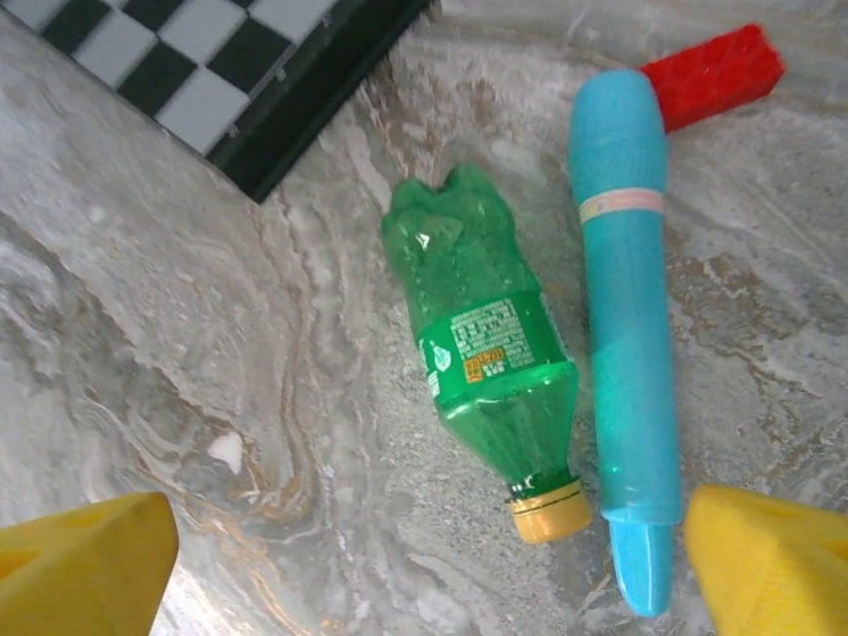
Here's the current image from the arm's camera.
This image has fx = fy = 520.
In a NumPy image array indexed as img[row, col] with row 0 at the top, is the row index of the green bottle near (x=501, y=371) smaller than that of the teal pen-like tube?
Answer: No.
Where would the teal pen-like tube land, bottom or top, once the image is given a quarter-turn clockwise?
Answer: Bottom.
